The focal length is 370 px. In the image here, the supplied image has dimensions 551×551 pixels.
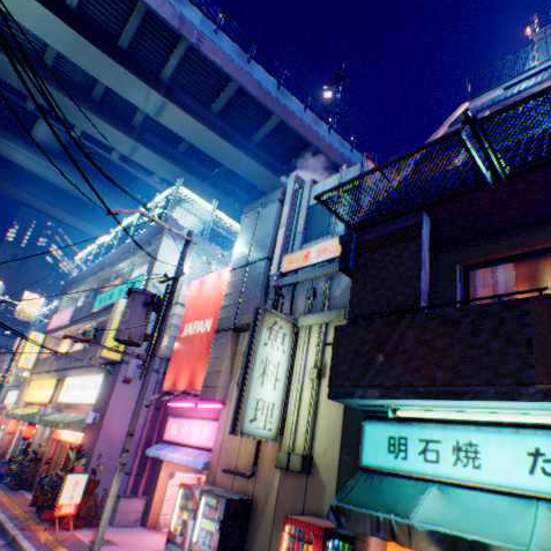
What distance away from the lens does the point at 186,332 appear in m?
15.5

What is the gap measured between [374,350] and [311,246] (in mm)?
6784

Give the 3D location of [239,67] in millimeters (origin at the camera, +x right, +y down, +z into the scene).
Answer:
(-2213, -13184, 25247)

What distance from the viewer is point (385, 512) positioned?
4.77m

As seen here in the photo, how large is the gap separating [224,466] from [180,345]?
19.3 ft

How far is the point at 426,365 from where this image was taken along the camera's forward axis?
471 centimetres

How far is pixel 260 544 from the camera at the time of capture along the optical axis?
867 cm

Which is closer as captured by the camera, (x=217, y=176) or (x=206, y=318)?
(x=206, y=318)

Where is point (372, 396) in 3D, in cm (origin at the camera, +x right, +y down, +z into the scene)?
(140, 175, 510)

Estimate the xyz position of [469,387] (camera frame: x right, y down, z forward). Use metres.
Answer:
(2.34, 1.35, 4.22)

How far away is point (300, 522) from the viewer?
7134 mm

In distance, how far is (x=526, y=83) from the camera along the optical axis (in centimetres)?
1138

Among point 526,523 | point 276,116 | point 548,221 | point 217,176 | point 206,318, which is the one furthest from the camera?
point 217,176

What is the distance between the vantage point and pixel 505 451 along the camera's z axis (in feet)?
14.6

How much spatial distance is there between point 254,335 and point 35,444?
17.1 metres

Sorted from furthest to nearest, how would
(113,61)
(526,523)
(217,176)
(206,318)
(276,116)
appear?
(217,176)
(276,116)
(113,61)
(206,318)
(526,523)

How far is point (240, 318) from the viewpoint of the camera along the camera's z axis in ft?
41.7

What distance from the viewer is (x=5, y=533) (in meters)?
11.0

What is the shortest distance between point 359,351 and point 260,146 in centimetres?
2635

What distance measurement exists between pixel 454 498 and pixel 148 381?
8893 mm

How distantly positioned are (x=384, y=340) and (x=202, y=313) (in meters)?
10.9

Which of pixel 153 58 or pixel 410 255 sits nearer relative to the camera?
pixel 410 255

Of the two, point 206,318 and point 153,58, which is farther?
point 153,58
